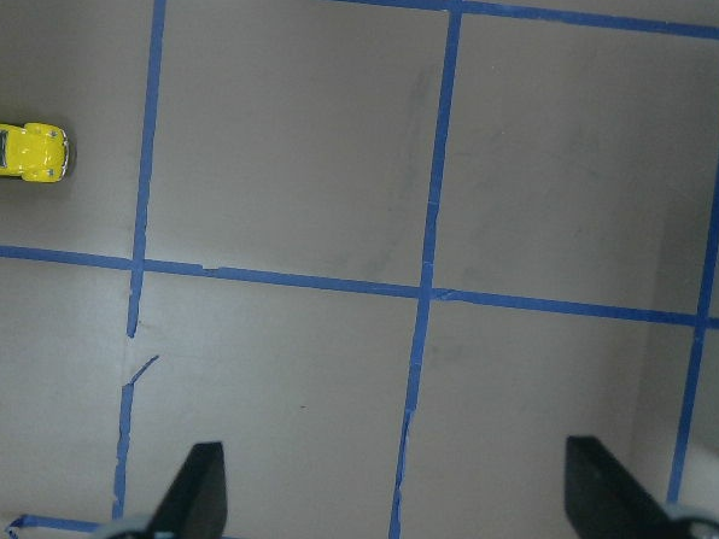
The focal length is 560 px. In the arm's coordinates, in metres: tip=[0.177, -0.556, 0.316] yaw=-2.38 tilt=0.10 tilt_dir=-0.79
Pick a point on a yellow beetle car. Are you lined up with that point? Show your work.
Yellow beetle car: at (29, 152)
Spot straight below the gripper: (366, 313)
Gap right in the picture: about -0.265 m
Gap up in the picture: about 0.139 m
Picture right, in the arm's axes = (cos(yaw), sin(yaw)) = (cos(-2.38), sin(-2.38)) = (-0.724, -0.690)
Picture up, in the arm's axes = (-sin(yaw), cos(yaw)) = (0.690, -0.724)
Move = gap right * picture right + gap up * picture up = -0.265 * (-0.724, -0.690) + 0.139 * (0.690, -0.724) = (0.288, 0.082) m
New position = tip + move = (0.177, -0.556) + (0.288, 0.082) = (0.465, -0.474) m
Distance to move = sqrt(0.288^2 + 0.082^2) = 0.299 m
Lined up (within 0.02 m)? 0.299 >= 0.02, so no
